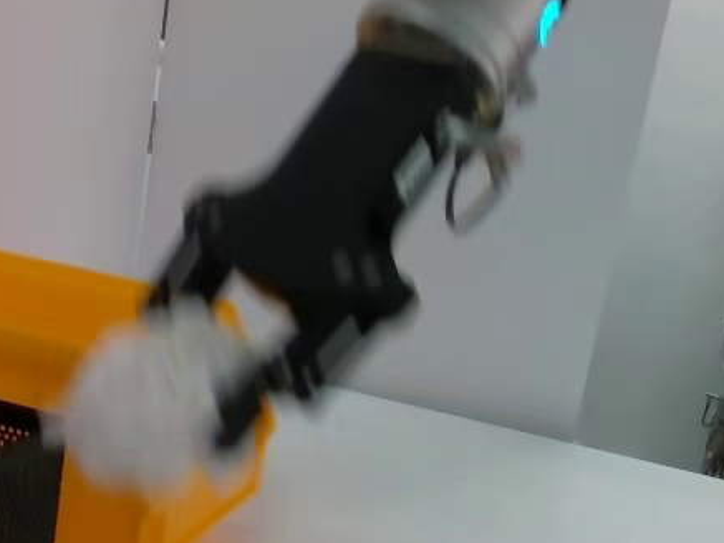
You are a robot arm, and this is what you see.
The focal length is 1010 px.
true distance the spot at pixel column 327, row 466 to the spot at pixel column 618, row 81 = 0.37 m
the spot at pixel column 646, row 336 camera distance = 2.30 m
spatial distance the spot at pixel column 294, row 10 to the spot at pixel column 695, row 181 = 1.62 m
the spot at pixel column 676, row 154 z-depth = 2.24 m
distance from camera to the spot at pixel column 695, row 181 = 2.24 m
